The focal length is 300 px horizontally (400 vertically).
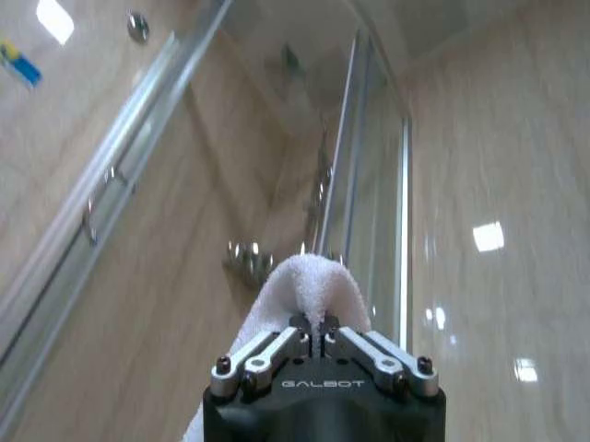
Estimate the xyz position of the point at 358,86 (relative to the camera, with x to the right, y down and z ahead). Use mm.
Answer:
(227, -396, 1128)

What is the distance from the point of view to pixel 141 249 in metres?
1.23

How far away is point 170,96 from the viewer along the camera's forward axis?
2.991 feet

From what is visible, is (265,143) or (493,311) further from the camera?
(265,143)

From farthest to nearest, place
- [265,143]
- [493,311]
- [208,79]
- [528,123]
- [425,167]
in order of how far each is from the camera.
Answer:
[265,143] → [208,79] → [425,167] → [528,123] → [493,311]

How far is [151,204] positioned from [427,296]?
3.760 ft

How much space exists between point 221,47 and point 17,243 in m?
1.28

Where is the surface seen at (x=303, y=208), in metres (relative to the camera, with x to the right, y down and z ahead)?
(0.033, -0.074, 1.686)

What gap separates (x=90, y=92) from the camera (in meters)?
1.18

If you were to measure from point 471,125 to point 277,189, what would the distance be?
111.7 cm

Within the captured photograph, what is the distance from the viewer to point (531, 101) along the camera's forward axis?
1163mm

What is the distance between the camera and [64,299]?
65.0 centimetres

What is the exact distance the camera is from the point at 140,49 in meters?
1.38

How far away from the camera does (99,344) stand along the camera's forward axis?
1060 mm

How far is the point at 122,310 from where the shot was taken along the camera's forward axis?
113.6cm

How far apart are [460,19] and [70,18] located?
176.7 centimetres

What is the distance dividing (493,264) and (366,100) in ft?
2.02

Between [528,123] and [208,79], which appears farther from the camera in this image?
[208,79]

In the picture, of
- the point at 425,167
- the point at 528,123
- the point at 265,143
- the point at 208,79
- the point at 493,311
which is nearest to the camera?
the point at 493,311

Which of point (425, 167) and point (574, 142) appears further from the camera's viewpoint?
point (425, 167)

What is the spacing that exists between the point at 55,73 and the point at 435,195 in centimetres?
149.9

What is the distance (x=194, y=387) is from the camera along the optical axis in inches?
51.48

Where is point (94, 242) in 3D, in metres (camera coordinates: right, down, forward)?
(-0.490, 0.030, 0.717)
